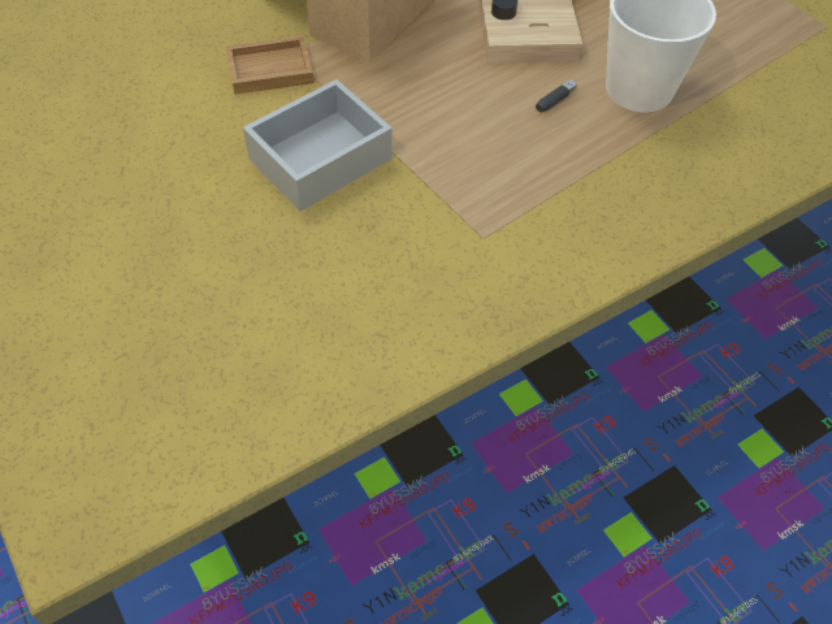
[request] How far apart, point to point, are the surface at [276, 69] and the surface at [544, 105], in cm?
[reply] 25.2 cm
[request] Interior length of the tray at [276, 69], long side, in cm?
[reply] 6.4 cm
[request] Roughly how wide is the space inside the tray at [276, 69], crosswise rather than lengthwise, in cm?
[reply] 4.3 cm
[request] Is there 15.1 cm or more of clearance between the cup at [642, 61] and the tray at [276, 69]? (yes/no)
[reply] yes
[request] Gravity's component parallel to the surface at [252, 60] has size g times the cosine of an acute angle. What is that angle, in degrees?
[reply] 89 degrees
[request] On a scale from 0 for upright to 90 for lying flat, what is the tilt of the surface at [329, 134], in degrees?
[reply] 90 degrees
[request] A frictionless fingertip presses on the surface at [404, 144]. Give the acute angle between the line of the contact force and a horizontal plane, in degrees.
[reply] 90 degrees
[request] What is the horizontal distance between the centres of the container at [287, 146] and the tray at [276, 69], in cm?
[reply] 12.7 cm
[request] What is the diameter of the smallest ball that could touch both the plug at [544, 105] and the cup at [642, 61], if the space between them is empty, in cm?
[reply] 2.8 cm
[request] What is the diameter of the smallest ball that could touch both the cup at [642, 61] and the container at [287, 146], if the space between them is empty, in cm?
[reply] 20.9 cm
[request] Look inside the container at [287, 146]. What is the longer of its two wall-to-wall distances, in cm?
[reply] 8.7 cm
